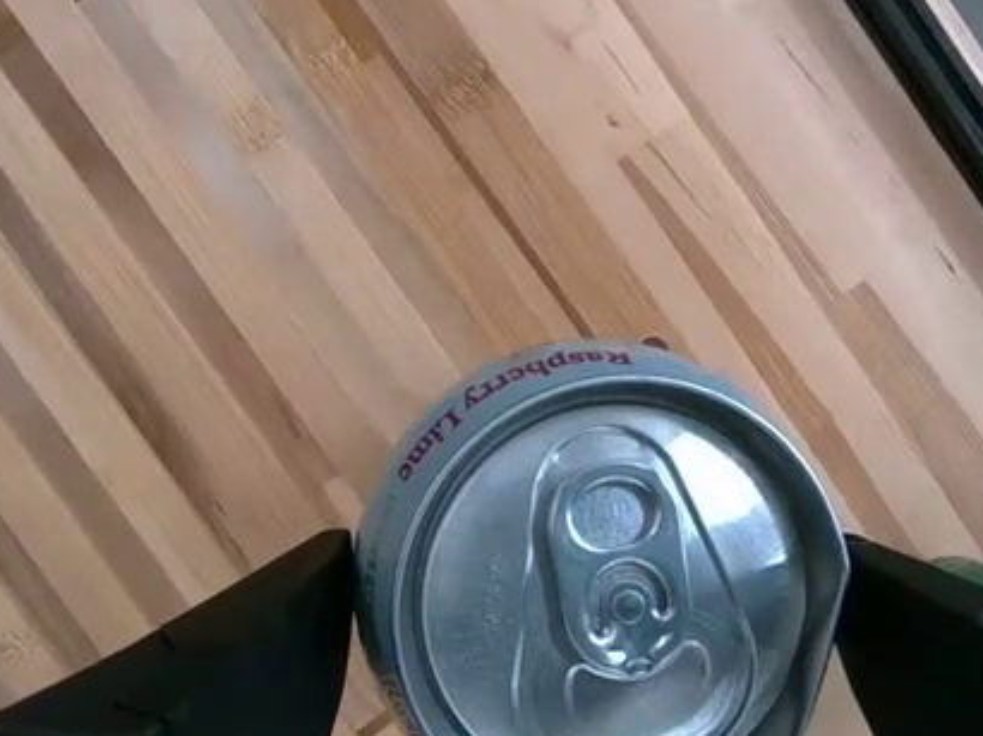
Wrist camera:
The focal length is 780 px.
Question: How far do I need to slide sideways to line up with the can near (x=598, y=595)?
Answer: 0.3 cm left

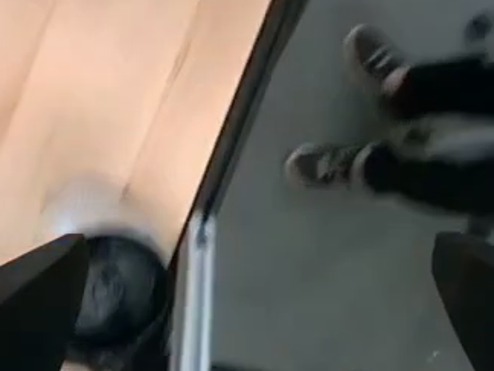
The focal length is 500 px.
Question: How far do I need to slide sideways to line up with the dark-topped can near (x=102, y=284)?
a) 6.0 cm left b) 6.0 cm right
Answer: a)

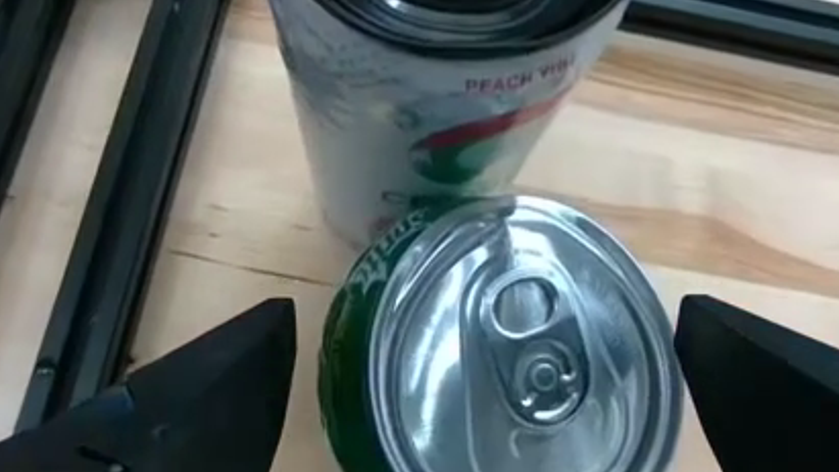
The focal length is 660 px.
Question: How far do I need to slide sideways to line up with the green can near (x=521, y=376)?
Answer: 0.6 cm right

